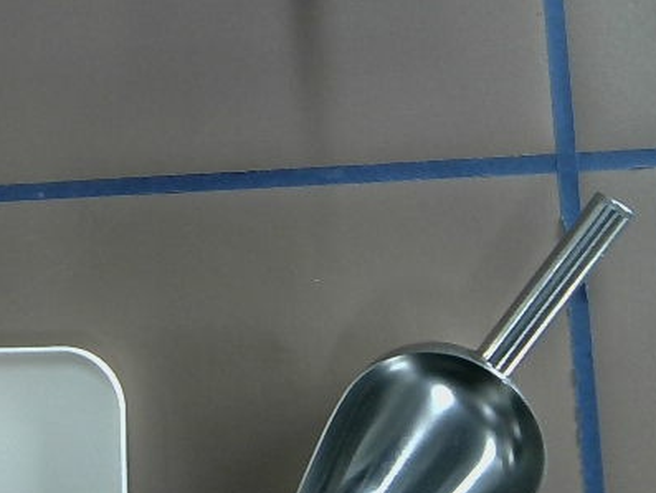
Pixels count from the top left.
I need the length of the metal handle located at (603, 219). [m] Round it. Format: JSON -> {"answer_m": 0.09}
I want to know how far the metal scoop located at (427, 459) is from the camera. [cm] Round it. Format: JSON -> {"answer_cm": 37}
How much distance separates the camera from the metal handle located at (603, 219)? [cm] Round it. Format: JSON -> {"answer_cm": 34}
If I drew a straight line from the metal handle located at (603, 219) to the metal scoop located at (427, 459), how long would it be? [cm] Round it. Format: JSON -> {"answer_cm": 14}
